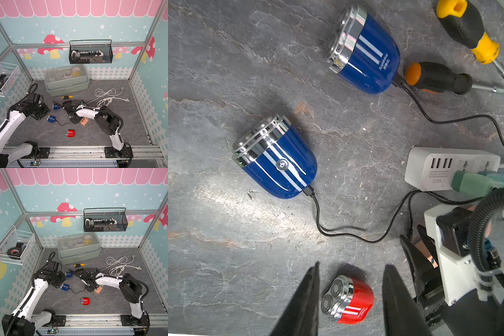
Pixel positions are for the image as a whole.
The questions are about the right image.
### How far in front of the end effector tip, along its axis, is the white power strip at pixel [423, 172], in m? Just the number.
0.168

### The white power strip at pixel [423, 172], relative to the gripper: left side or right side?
right

